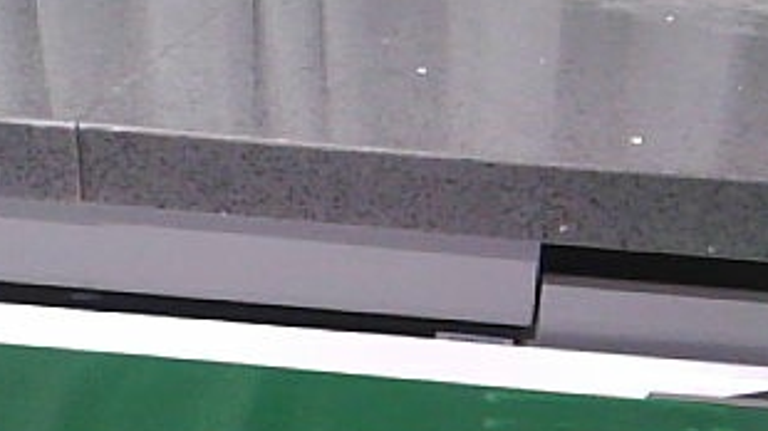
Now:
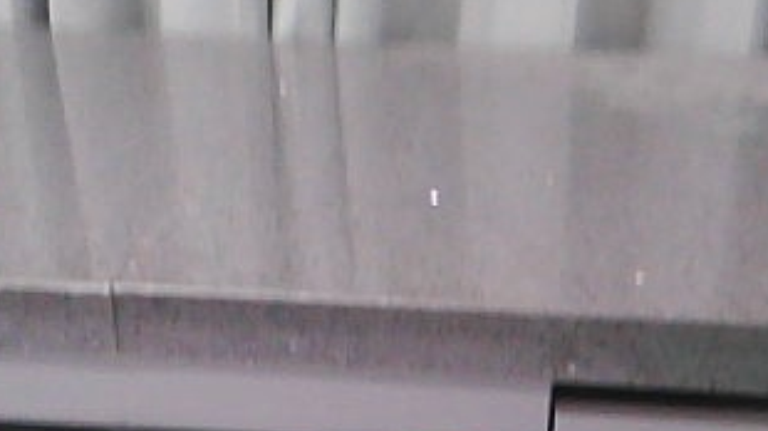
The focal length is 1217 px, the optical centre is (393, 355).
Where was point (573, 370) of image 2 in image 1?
[563, 230]
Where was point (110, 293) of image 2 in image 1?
[75, 129]
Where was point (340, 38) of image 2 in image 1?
out of view
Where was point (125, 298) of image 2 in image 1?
[90, 135]
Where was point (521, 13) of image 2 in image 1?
out of view
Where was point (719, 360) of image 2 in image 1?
[718, 222]
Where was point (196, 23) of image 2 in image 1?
out of view
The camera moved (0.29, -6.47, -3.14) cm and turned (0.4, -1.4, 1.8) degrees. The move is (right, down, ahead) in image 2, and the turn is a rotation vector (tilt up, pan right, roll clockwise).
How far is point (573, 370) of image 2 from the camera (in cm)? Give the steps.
Same point in image 1: (563, 230)
Lens distortion: small
With the camera's turn undone = (563, 230) rotated by (-0.4, 1.4, -1.8) degrees = (589, 232)
Disparity in y = 232 − 370 = -138 px
Pixels from centre = 232 − 355 = -123 px
Depth = (focal length × move down − pixels from centre × move ahead) / disparity = (1217 × (-6.47) − (-123) × (-3.14)) / (-138) = (-7873.99 − 386.22) / (-138) = -8260.21 / (-138) = 59.9 cm
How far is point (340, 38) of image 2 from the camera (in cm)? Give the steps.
Same point in image 1: out of view, so can't triangulate
Depth by eye ≈ 114.6 cm
